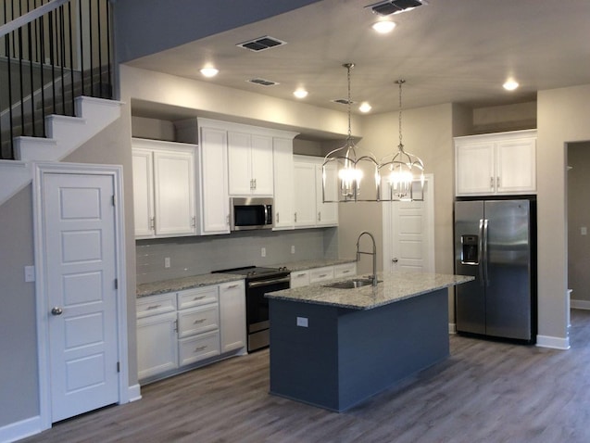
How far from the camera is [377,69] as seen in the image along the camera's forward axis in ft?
15.9

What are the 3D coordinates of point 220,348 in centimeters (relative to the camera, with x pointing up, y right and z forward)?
(-136, -80, 566)

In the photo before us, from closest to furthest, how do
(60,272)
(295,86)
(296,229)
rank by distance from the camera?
(60,272)
(295,86)
(296,229)

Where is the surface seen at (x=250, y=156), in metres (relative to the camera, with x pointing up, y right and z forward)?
(0.78, -0.53, 6.24)

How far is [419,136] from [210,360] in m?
3.82

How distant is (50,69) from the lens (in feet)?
16.2

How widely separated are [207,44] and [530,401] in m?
3.92

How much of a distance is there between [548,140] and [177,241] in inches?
170

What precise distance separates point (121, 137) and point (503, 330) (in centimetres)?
475

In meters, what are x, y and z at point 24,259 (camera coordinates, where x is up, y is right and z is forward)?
(-0.28, -2.02, 3.92)

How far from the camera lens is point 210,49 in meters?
4.17

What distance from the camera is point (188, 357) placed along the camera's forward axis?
5.33 meters

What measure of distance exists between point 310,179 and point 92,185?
351cm

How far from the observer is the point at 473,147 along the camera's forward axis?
6498mm

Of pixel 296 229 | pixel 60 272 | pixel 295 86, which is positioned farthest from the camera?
pixel 296 229

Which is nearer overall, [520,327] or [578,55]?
[578,55]

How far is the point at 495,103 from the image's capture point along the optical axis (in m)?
6.65

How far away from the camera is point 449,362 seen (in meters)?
5.51

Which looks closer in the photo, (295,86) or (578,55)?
(578,55)

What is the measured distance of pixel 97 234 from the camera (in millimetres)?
4377

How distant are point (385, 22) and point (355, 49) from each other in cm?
65

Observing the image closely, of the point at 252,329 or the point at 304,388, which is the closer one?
the point at 304,388

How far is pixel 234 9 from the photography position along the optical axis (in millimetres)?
3673
